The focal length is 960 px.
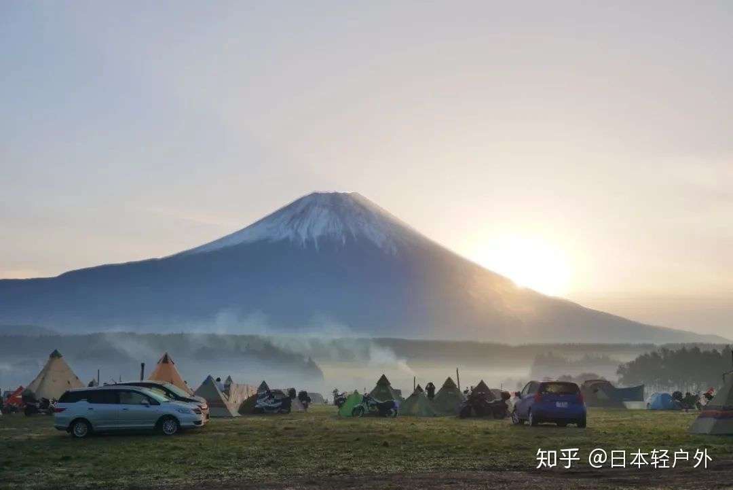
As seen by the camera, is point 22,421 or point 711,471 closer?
point 711,471

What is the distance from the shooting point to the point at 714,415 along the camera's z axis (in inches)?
1156

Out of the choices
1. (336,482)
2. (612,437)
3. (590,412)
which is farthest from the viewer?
(590,412)

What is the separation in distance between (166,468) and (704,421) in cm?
1710

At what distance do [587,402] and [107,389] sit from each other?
4966 centimetres

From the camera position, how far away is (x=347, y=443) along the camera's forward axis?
27.6 meters

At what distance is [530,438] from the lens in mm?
28578

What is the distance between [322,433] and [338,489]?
14.3 m

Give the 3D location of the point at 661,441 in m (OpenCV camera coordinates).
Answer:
(8.23, 5.47, 26.92)

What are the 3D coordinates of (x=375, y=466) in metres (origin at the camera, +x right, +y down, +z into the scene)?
(0.20, 4.94, 21.53)

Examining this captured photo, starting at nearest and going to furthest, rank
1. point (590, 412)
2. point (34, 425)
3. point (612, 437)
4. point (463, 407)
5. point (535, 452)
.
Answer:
point (535, 452)
point (612, 437)
point (34, 425)
point (463, 407)
point (590, 412)

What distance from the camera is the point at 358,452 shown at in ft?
80.6

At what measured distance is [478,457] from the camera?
23.1m

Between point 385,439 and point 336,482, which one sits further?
point 385,439

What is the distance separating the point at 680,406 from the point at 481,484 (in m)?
50.9

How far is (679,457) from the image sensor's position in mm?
22766

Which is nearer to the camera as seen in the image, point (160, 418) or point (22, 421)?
point (160, 418)

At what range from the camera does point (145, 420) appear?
103 feet

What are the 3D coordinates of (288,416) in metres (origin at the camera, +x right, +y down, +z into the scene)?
(-3.86, 8.52, 47.88)

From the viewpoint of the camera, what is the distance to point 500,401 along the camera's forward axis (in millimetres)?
45438

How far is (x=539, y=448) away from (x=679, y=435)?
6463 millimetres

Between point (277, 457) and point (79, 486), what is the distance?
18.8ft

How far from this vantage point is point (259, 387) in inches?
2388
